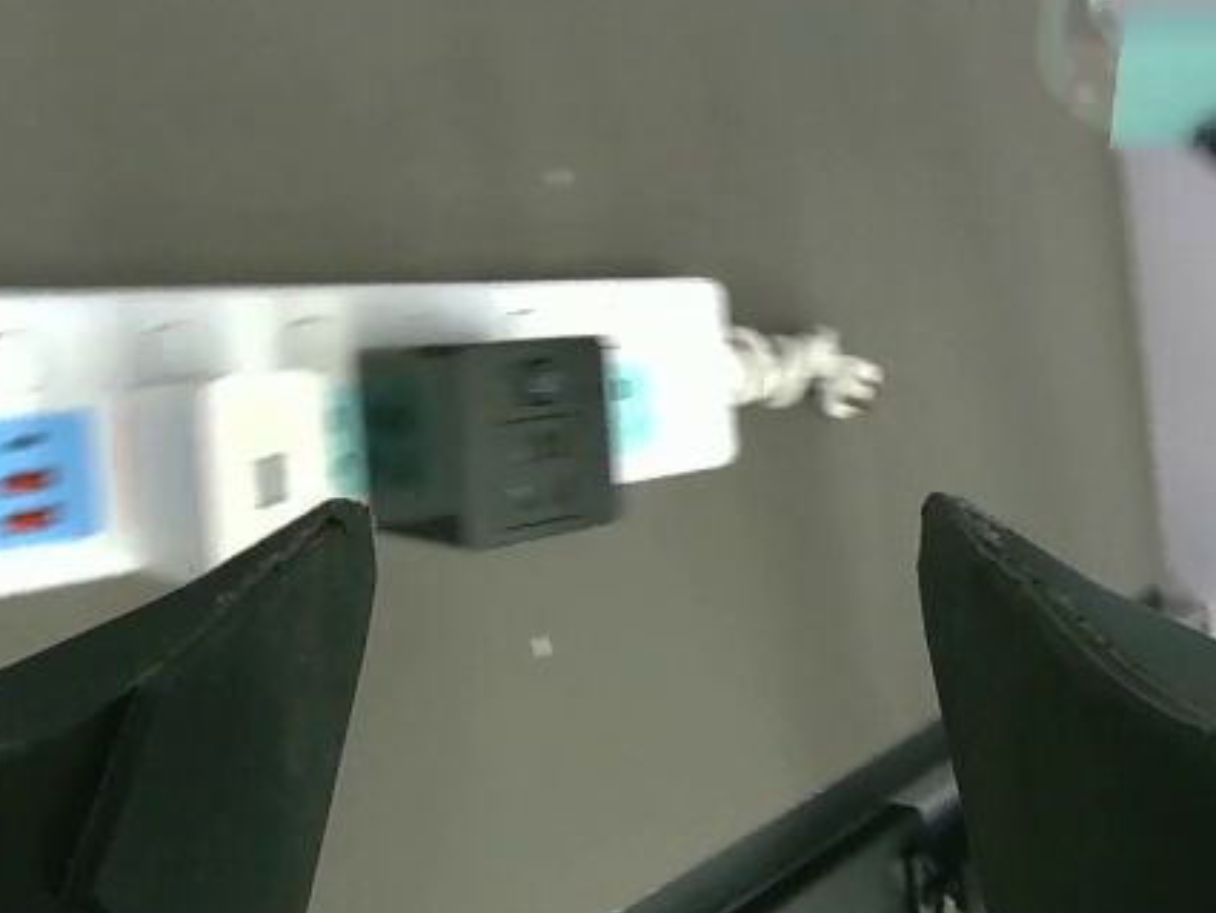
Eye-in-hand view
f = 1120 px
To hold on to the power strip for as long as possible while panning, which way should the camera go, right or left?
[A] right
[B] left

B

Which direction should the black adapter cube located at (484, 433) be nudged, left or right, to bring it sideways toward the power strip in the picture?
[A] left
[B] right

A

